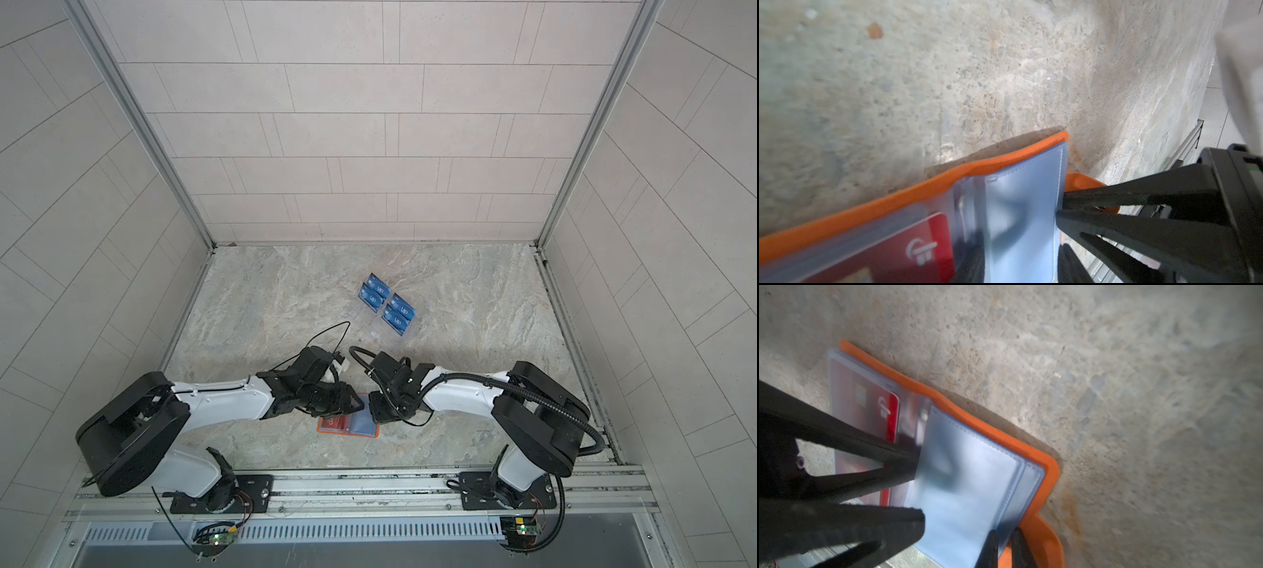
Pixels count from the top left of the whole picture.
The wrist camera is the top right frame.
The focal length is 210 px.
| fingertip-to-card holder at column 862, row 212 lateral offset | 4.6 centimeters left. |
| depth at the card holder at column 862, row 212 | 6.1 centimeters. |
